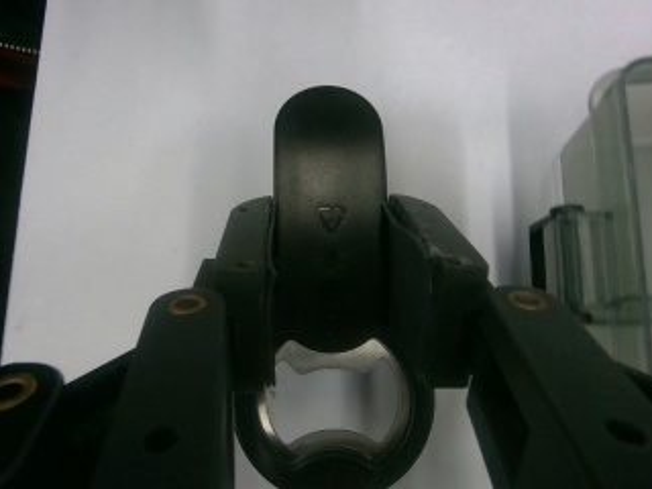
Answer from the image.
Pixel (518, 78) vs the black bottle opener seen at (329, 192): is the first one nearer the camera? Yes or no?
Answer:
no
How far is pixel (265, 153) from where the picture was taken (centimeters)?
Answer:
The camera is 14.9 cm from pixel (265, 153).
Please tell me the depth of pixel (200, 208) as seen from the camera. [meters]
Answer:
0.150 m or so.
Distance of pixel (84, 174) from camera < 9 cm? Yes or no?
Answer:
no
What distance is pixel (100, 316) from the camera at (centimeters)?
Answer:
Around 15.0 cm.
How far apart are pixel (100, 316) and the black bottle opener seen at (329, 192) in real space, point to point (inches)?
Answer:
They're about 4.1 in apart.
